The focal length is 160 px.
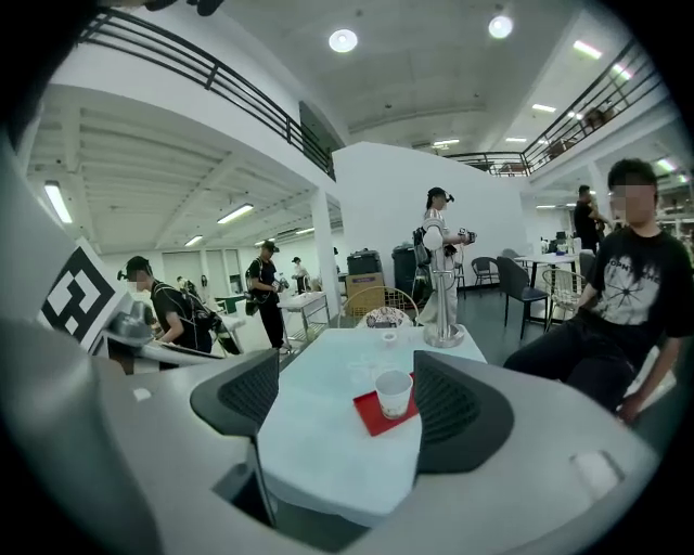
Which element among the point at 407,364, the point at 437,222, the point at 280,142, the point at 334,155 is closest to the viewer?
the point at 437,222

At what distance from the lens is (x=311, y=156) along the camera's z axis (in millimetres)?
3016

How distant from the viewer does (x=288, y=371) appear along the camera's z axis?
1.592 feet

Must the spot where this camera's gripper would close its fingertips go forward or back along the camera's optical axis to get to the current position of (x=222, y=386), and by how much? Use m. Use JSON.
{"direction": "back", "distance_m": 0.062}

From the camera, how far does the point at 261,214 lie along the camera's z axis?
3823mm

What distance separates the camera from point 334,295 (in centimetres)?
285.3

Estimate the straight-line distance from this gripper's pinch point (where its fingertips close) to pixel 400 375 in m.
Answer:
0.27

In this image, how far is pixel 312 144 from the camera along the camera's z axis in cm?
299.9

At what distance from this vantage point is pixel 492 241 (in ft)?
8.04

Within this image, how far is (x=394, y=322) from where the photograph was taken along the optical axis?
107.5cm

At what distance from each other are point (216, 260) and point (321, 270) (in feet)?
14.90

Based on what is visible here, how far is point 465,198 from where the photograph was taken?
2.54m

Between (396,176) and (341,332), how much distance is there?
3322 millimetres

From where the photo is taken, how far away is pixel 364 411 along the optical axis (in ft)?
0.97

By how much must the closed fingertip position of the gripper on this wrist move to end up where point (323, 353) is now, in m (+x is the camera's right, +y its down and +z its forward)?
(-0.074, 0.248, 0.468)

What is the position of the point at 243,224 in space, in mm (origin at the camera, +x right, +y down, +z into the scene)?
(-2854, -1359, 4084)

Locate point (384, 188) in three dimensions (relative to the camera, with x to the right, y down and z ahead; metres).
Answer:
(0.796, -1.737, 3.076)

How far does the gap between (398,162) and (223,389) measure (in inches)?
151.43

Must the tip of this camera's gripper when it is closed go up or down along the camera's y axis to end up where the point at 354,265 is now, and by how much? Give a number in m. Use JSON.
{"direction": "up", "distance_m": 0.198}

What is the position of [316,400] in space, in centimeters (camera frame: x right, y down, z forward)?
(-7.4, 32.2, 35.1)

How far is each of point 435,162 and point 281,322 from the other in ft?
13.28

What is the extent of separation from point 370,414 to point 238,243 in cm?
628.9

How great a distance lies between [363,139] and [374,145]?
3.12 meters

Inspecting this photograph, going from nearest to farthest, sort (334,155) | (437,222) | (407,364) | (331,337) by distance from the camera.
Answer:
1. (437,222)
2. (407,364)
3. (331,337)
4. (334,155)

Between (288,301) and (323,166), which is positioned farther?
(323,166)

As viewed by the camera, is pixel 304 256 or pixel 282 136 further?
pixel 304 256

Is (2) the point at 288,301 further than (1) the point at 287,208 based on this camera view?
No
